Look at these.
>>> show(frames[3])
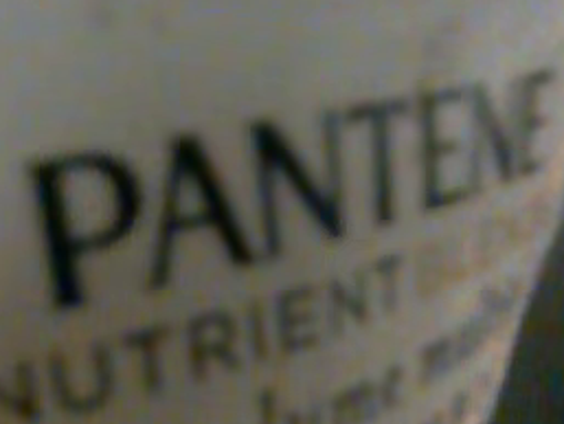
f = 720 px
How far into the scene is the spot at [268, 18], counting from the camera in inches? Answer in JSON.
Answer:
{"answer_in": 2.4}
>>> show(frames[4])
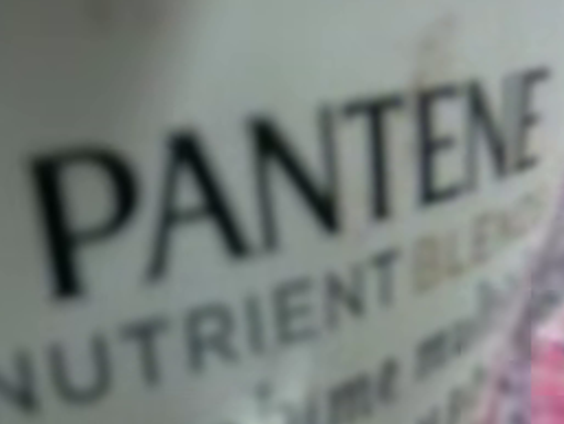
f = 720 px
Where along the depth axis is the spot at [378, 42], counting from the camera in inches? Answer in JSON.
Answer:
{"answer_in": 2.6}
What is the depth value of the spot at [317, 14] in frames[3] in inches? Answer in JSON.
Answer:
{"answer_in": 2.4}
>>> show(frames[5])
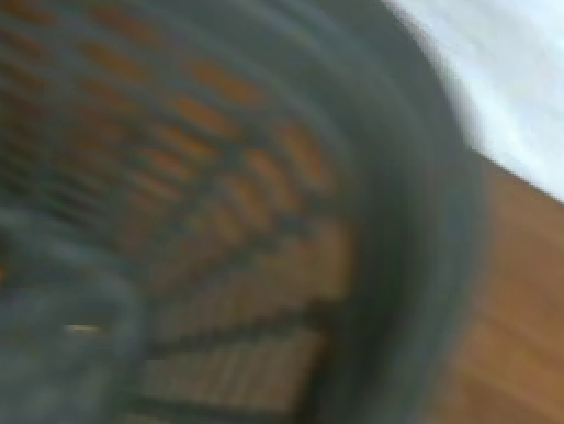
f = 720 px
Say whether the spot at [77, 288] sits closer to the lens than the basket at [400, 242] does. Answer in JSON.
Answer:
{"answer": false}
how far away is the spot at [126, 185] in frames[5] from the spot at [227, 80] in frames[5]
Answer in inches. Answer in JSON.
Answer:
{"answer_in": 4.3}
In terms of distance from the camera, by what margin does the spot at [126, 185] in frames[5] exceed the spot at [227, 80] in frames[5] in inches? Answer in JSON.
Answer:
{"answer_in": 3.6}
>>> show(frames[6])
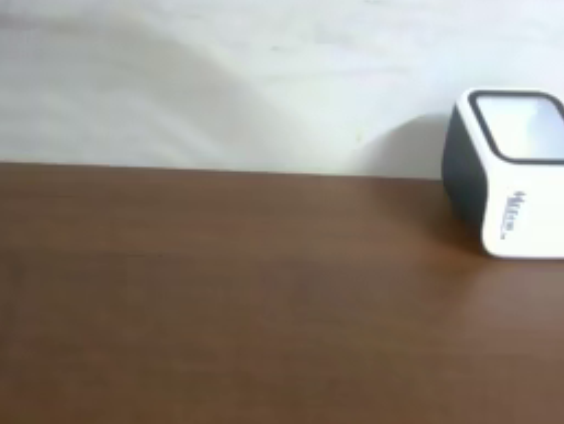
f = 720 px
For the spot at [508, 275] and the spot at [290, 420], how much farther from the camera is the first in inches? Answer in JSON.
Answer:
{"answer_in": 6.2}
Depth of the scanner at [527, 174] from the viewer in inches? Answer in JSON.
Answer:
{"answer_in": 20.2}
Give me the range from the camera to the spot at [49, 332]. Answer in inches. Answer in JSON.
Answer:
{"answer_in": 15.4}
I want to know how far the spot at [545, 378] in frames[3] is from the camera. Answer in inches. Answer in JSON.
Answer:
{"answer_in": 4.5}
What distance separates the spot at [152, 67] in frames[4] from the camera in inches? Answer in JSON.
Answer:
{"answer_in": 2.2}
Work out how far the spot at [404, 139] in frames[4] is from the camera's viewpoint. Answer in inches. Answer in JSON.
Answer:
{"answer_in": 2.6}
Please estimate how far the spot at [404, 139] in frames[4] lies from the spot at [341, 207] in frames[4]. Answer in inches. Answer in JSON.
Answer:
{"answer_in": 0.3}
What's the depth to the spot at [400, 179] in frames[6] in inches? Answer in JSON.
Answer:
{"answer_in": 25.4}
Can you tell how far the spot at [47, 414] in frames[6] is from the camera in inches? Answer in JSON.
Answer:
{"answer_in": 13.1}
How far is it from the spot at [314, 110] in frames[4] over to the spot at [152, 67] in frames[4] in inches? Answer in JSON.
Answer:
{"answer_in": 0.6}
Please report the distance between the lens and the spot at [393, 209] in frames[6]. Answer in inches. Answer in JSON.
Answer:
{"answer_in": 23.1}
